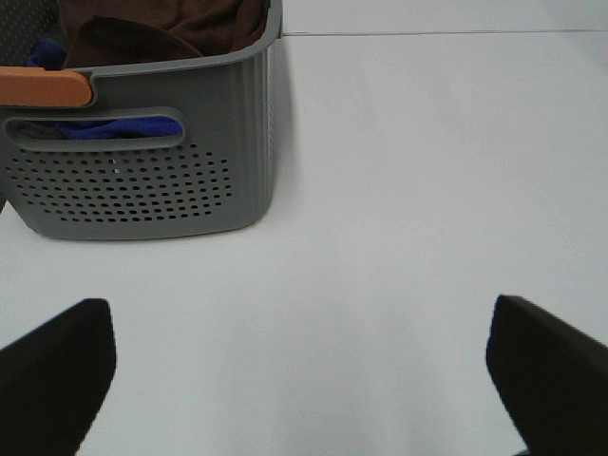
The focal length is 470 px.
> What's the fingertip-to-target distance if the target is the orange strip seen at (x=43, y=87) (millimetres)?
257 millimetres
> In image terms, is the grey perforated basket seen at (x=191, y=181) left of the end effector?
yes
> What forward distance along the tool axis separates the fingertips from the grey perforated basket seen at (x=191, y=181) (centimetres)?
26.8 centimetres
